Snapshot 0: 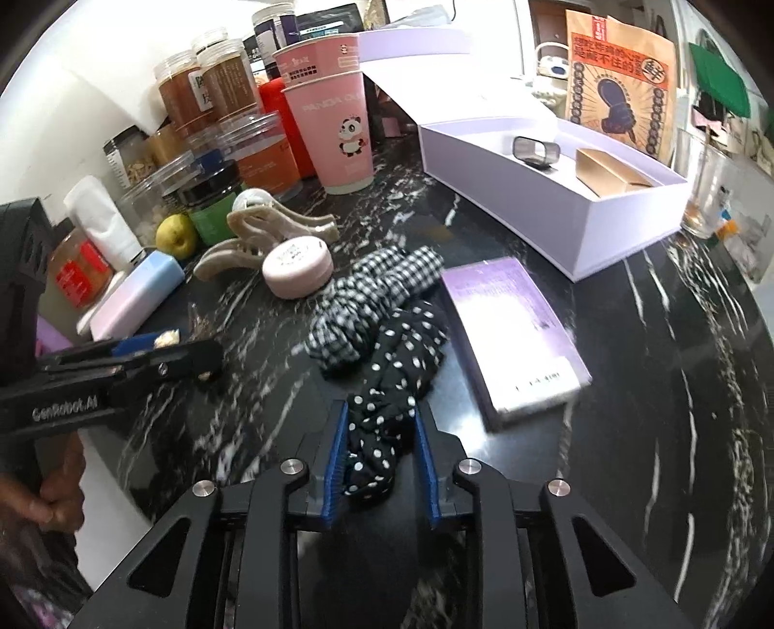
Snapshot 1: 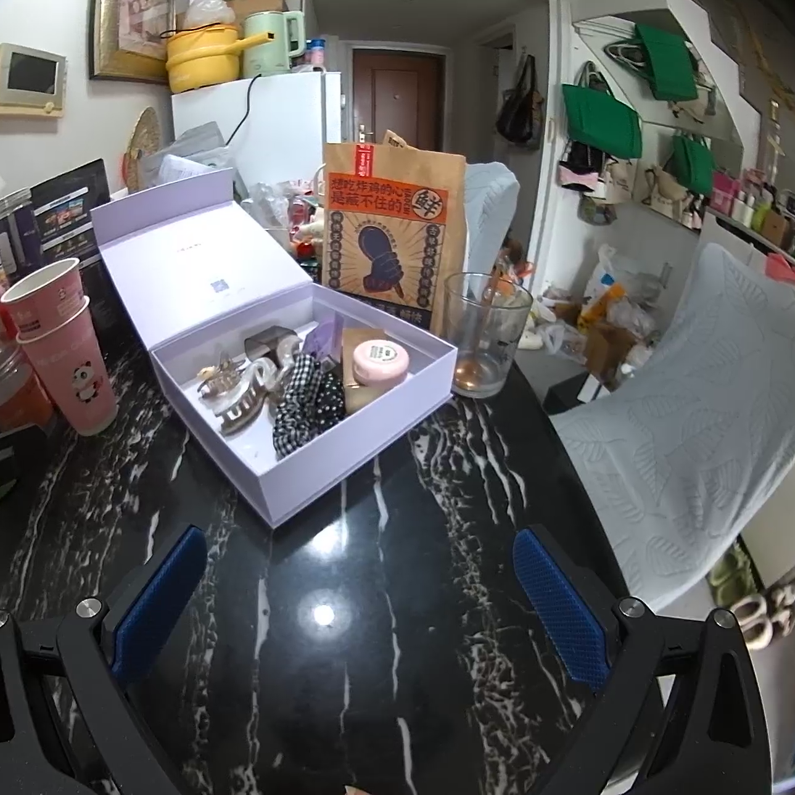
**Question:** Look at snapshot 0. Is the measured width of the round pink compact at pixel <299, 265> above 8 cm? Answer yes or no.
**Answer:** no

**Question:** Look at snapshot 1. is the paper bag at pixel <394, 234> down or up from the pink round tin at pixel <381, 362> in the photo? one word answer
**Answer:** up

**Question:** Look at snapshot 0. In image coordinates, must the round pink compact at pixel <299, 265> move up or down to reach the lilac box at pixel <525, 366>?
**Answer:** down

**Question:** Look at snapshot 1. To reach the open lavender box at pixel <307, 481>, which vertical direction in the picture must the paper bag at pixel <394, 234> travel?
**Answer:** down

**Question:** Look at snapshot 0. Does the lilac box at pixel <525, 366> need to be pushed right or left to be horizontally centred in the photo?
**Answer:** left

